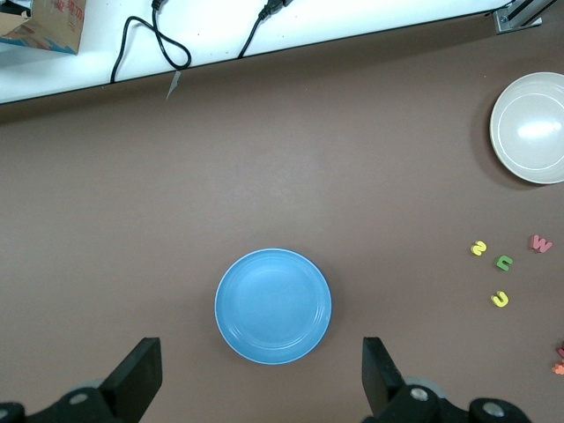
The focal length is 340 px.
Question: Give me the width of the blue plate, please. I need it in cm. No need to be exact.
Answer: 20

